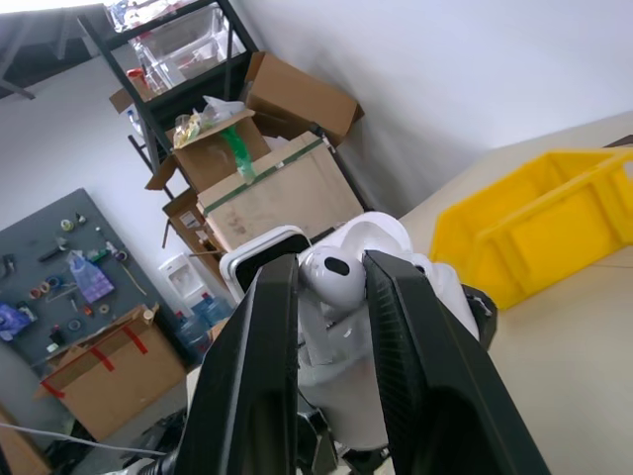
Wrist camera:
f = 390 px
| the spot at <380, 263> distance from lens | 86 mm |
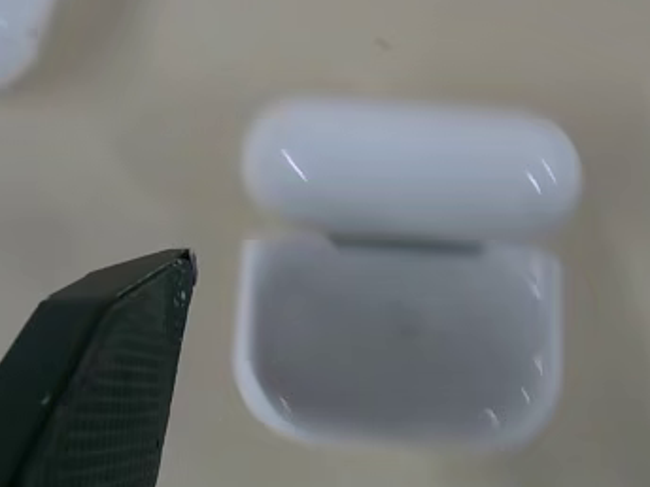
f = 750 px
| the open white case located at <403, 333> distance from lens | 109 mm |
